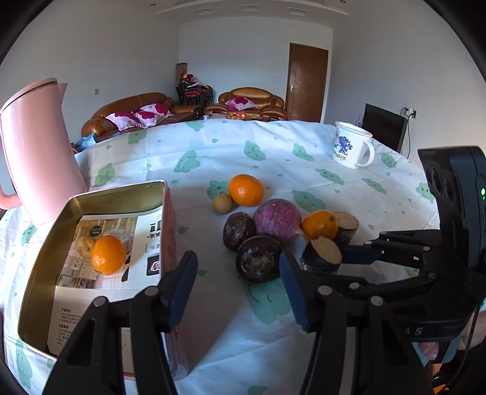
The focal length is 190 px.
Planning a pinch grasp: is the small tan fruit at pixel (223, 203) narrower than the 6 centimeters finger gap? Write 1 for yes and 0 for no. 1
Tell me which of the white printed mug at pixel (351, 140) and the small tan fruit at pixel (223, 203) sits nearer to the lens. The small tan fruit
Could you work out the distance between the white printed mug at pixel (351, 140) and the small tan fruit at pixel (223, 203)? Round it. Roughly 33 centimeters
